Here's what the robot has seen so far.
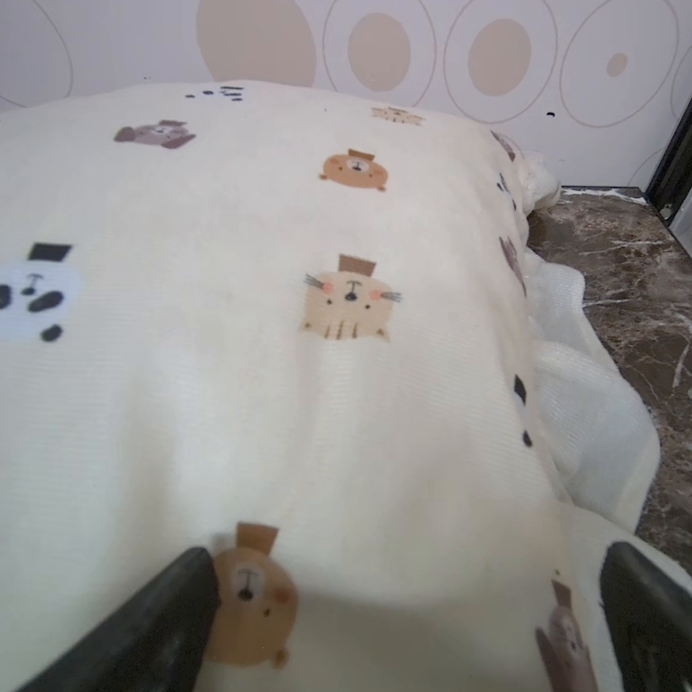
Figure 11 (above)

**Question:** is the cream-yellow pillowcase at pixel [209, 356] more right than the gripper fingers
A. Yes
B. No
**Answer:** B

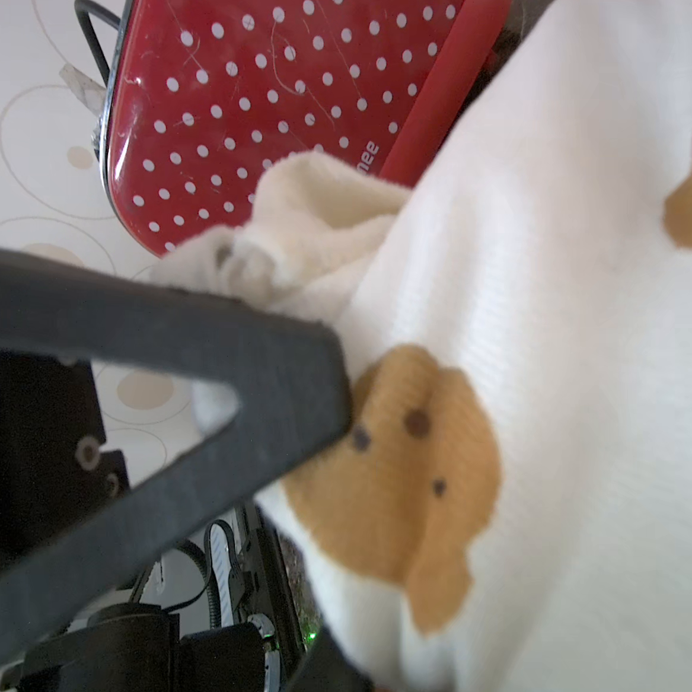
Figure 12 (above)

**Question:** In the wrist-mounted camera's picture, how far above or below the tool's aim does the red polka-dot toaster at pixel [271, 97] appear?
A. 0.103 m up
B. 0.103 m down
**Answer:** A

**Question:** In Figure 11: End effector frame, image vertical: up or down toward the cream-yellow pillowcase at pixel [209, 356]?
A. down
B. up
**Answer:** B

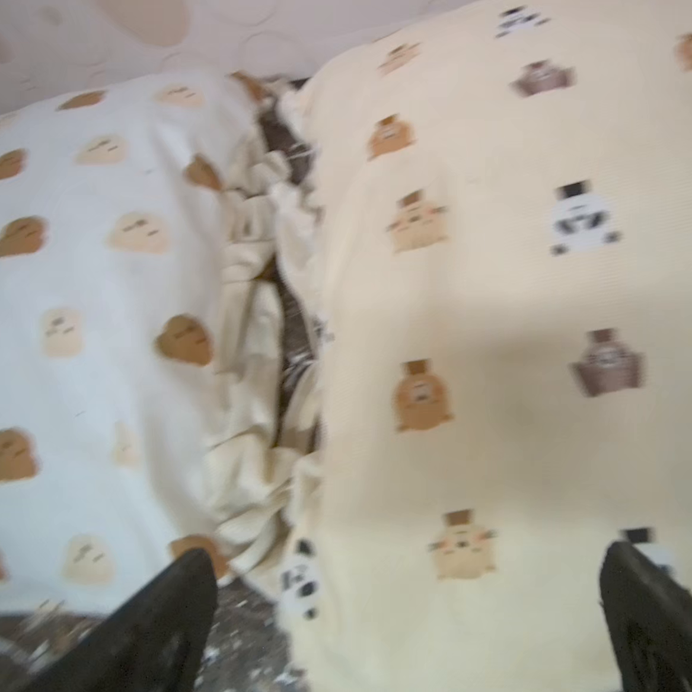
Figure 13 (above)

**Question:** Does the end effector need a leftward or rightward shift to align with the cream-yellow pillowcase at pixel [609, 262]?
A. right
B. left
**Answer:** A

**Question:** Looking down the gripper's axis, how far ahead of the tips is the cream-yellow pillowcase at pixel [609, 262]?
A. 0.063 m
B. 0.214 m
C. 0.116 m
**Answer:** C

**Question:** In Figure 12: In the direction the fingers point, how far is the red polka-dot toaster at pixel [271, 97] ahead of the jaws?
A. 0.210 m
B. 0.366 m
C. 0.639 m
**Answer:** A

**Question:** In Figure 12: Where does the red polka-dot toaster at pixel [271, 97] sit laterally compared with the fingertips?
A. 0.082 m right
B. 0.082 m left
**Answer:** B

